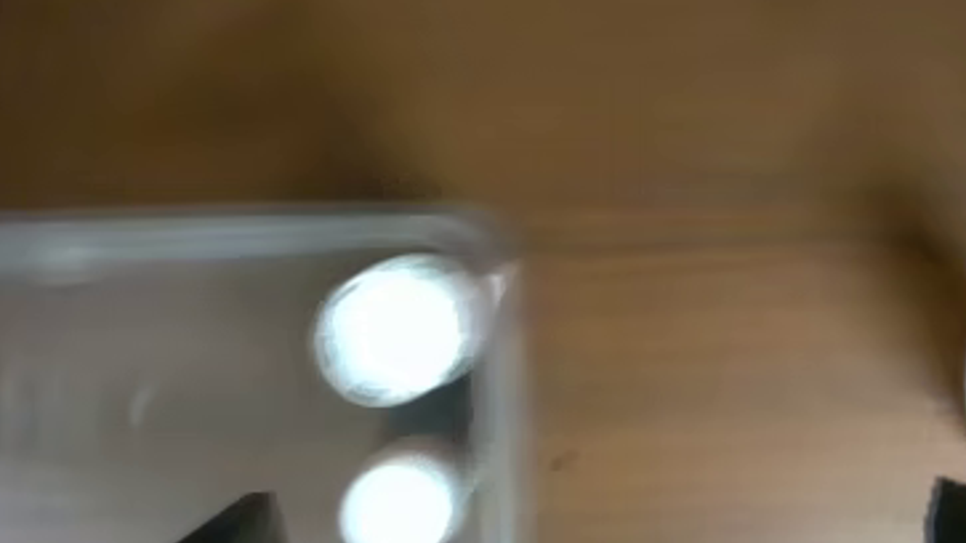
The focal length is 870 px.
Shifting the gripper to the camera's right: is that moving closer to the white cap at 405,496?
No.
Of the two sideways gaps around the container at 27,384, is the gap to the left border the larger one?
No.
